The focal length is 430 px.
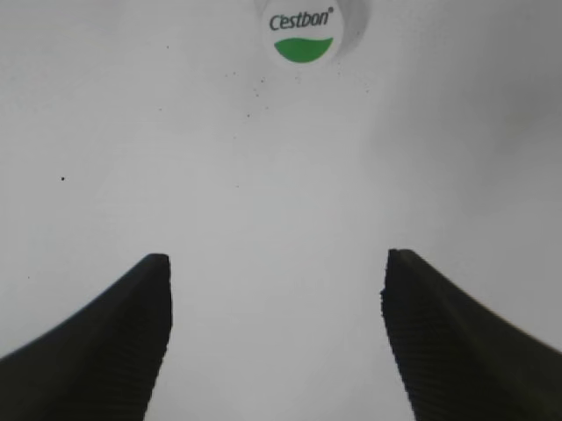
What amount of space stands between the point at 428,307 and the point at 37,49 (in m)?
0.18

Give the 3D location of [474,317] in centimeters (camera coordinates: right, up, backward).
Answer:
(3.7, -2.4, -8.4)

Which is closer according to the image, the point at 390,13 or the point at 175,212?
the point at 390,13

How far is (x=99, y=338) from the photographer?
78mm

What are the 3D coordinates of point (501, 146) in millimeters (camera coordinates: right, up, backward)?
(89, 19, -177)

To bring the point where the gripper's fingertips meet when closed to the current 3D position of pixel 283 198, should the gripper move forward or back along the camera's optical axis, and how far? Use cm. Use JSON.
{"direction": "forward", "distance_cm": 7.5}

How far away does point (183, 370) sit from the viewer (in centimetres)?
24.9

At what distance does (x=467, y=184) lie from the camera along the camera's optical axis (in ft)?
0.61

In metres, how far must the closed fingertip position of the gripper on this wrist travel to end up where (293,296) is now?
0.10

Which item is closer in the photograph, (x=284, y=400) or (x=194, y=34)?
(x=194, y=34)

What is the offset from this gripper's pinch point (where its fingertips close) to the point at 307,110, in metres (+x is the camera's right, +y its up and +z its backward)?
(0.011, 0.060, -0.056)

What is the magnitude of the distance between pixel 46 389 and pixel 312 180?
0.14 meters

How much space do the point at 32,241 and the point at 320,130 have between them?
0.507ft

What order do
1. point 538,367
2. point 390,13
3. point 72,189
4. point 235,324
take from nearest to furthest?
point 538,367, point 390,13, point 72,189, point 235,324

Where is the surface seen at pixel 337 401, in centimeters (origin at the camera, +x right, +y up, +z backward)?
(3.1, -11.9, -24.9)

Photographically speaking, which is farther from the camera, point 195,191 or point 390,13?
point 195,191

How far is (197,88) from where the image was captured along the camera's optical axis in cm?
17.7

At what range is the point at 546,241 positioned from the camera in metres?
0.19

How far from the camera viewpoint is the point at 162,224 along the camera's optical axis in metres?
0.21

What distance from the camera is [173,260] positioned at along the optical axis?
0.707ft

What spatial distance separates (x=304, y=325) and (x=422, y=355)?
0.454ft

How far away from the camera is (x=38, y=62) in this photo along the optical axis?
179 millimetres

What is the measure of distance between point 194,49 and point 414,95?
8.9 cm

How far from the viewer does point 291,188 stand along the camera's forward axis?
193 mm

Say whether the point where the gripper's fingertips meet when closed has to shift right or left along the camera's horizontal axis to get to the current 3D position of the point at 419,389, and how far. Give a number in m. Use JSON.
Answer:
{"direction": "right", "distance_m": 0.032}

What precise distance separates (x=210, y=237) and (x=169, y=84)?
74mm

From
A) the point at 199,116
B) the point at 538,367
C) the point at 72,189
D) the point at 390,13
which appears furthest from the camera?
the point at 72,189
